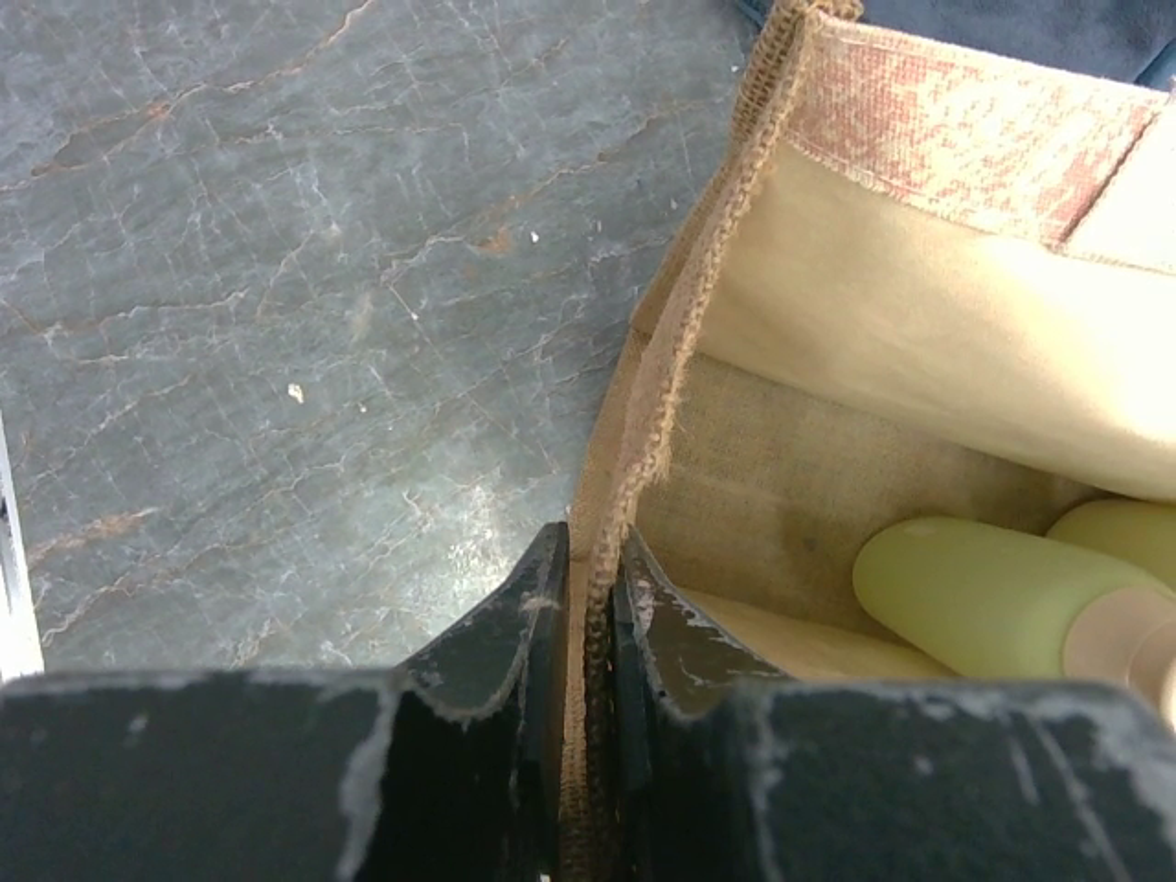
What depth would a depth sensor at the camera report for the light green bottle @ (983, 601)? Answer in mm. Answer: The depth is 276 mm.
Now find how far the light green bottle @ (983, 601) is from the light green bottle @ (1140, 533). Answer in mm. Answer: The distance is about 94 mm.
